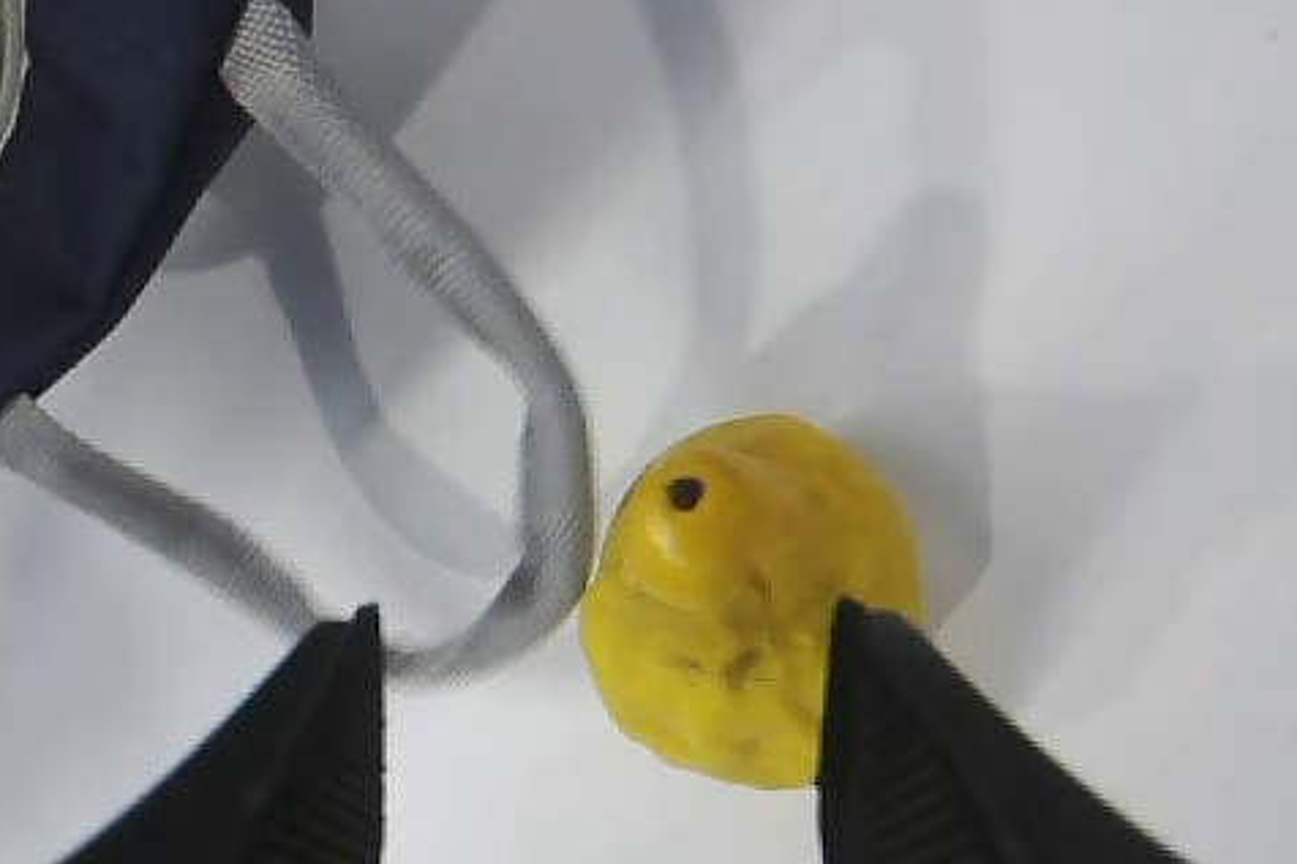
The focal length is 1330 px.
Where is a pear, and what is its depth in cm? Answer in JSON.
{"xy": [753, 595], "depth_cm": 24.3}
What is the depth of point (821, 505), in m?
0.26
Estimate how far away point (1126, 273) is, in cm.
29.2
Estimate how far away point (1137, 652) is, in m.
0.28
